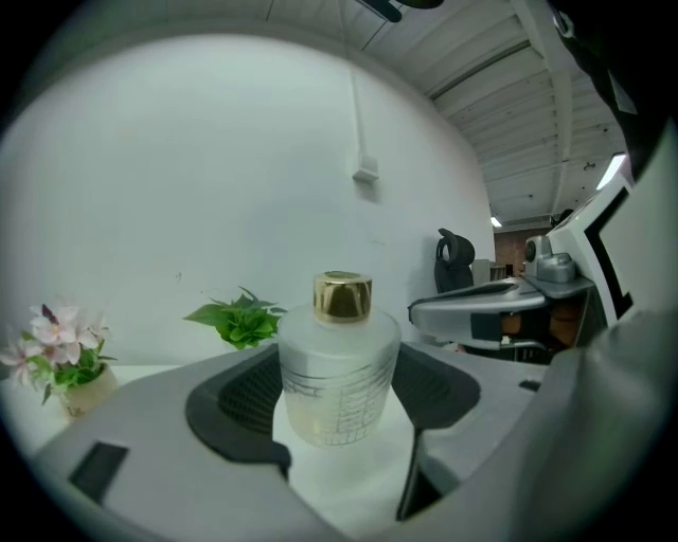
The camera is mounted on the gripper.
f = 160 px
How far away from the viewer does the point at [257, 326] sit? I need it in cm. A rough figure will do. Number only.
26
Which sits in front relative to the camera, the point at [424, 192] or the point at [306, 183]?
point at [306, 183]
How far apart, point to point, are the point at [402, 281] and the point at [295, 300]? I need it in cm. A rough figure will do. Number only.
40
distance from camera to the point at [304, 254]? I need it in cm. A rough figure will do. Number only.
42
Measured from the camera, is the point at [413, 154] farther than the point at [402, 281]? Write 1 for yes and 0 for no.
1
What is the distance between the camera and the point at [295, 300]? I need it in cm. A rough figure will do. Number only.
40
